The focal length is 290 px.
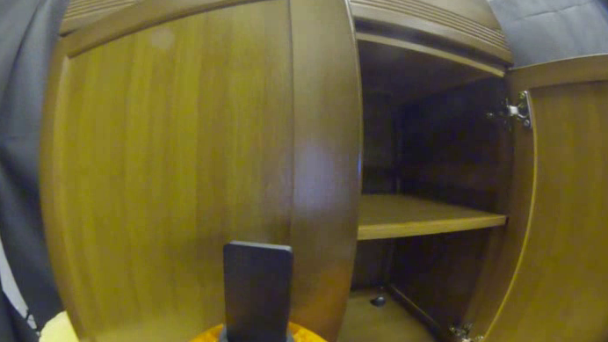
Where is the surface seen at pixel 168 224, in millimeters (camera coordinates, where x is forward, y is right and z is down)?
(161, -86, 39)

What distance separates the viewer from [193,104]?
0.513 ft

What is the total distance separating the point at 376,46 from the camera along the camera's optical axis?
0.942 feet

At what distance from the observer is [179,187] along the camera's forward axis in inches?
6.26

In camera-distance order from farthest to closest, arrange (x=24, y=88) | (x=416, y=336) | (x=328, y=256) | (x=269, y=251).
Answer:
(x=24, y=88)
(x=416, y=336)
(x=328, y=256)
(x=269, y=251)

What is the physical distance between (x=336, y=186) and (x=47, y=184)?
26.2 cm

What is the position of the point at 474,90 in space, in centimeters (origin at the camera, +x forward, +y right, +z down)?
(38.6, 28.7, -14.9)

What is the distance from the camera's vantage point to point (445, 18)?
0.897ft

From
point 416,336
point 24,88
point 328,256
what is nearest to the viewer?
point 328,256

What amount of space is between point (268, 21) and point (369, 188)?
54.2cm

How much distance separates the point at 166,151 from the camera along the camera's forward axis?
15.9cm

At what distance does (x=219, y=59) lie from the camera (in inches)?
6.03

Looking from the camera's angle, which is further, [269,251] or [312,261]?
[312,261]

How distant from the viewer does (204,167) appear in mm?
157

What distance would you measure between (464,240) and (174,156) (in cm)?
46.3

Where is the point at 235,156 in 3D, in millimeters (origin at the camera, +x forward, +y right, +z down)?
(154, -39, -9)

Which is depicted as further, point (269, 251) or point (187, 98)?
point (187, 98)

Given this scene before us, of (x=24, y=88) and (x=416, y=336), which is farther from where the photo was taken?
(x=24, y=88)

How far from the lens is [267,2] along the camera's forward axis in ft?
0.484

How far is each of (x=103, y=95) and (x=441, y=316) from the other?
62.0 centimetres

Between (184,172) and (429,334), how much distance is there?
0.558 meters

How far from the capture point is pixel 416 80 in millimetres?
422

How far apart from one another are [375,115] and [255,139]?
0.544m
